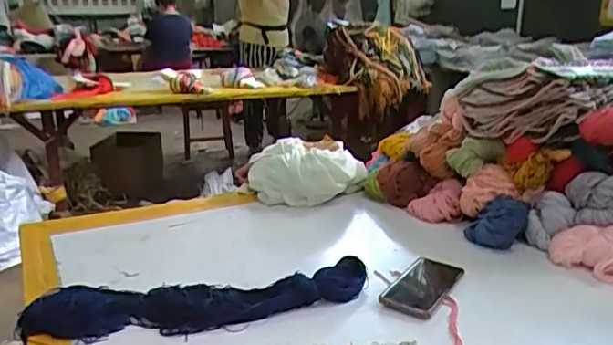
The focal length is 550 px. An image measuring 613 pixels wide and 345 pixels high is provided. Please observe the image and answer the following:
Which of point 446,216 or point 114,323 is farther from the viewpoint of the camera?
point 446,216

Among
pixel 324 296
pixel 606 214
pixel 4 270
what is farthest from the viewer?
pixel 4 270

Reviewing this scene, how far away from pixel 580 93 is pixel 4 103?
2.087 metres

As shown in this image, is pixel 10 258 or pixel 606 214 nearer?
pixel 606 214

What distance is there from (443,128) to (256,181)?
40.8 centimetres

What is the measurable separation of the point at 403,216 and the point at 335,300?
1.237 feet

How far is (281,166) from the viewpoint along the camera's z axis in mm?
1140

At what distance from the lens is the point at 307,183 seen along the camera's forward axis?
3.767 ft

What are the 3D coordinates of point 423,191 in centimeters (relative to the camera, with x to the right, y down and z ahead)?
(24.4, 3.9, 114.6)

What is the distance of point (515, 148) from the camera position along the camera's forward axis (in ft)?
3.306

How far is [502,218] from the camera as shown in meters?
0.930

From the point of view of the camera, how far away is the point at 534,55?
3.566 ft

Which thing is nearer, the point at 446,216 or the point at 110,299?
the point at 110,299

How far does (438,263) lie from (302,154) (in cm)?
40.9

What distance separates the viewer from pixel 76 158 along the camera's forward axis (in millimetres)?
2735

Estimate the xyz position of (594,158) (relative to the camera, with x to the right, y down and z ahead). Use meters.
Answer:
(0.480, -0.024, 0.917)

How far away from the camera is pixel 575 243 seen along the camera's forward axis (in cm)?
89.5

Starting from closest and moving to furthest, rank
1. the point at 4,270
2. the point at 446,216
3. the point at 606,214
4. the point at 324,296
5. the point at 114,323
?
the point at 114,323 → the point at 324,296 → the point at 606,214 → the point at 446,216 → the point at 4,270

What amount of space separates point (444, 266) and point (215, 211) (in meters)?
0.474

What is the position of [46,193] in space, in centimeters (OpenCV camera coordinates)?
(-117.2, 9.7, 248.4)

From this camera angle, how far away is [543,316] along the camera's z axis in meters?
0.729

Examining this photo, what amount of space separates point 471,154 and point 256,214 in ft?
1.407

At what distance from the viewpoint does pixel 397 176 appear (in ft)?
3.700
